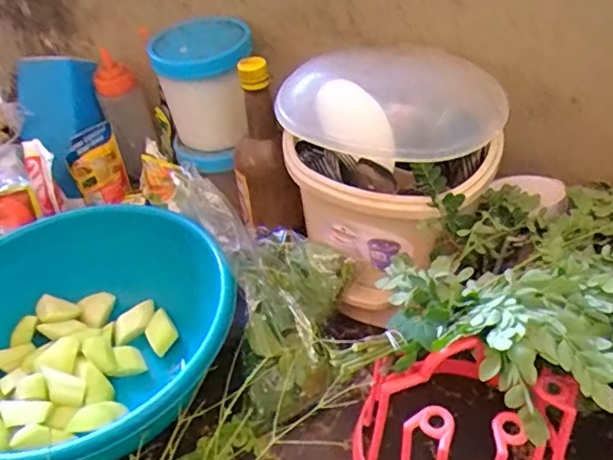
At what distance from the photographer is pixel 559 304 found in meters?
0.422

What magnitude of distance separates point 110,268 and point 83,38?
42.8 centimetres

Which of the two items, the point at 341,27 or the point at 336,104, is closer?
the point at 336,104

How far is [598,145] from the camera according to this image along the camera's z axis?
1.965ft

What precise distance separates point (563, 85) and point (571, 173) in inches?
3.98

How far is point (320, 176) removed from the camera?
0.564 meters

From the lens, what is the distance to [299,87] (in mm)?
536

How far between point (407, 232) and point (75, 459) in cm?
33.8

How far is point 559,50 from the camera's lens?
0.558 meters

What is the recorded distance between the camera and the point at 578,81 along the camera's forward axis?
1.876 ft

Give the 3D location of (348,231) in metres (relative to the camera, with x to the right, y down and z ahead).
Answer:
(0.043, 0.002, 0.581)

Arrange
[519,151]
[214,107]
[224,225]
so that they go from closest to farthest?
[224,225], [519,151], [214,107]

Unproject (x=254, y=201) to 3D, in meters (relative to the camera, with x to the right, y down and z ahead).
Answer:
(-0.060, -0.033, 0.664)

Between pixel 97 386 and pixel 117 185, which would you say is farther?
pixel 117 185

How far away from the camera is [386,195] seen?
0.536m

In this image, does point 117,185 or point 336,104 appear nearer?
point 336,104

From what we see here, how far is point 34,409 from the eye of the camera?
0.565 meters

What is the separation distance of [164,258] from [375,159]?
32.4 cm

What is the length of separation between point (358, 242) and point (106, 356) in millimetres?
296

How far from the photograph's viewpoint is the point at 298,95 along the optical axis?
537mm

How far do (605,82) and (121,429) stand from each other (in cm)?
54.1

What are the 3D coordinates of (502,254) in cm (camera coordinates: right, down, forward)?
(18.3, 2.2, 53.8)

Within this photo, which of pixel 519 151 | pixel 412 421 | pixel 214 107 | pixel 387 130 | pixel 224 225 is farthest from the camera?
pixel 214 107
